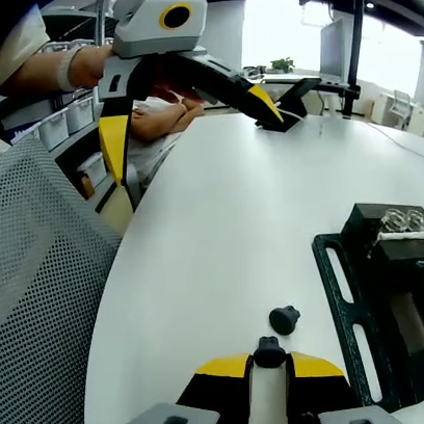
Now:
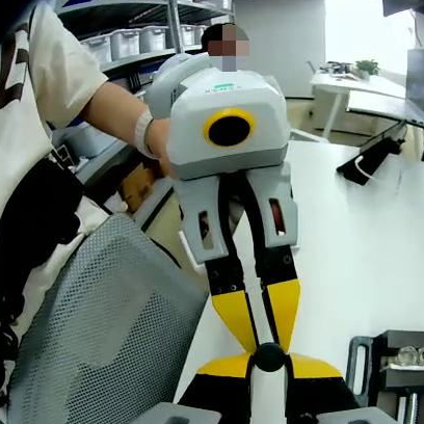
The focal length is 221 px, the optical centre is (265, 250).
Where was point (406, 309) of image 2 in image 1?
hidden
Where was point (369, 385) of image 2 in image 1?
[359, 287]
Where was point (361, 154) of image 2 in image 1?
[277, 101]
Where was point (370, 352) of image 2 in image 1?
[343, 250]
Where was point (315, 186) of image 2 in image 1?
[235, 137]
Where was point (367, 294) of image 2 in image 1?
[314, 201]
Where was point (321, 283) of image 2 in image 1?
[257, 198]
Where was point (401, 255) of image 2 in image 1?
[340, 171]
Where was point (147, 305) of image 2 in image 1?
[50, 248]
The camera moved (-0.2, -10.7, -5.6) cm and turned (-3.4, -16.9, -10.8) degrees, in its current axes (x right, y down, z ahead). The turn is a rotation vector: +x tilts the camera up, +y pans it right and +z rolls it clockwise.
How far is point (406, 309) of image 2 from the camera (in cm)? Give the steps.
In image 1: hidden, so can't triangulate
Depth by eye ~ 24.0 cm
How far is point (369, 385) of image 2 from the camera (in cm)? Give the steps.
In image 1: (359, 287)
Lens distortion: too large to triangulate
Depth by eye ~ 18.4 cm
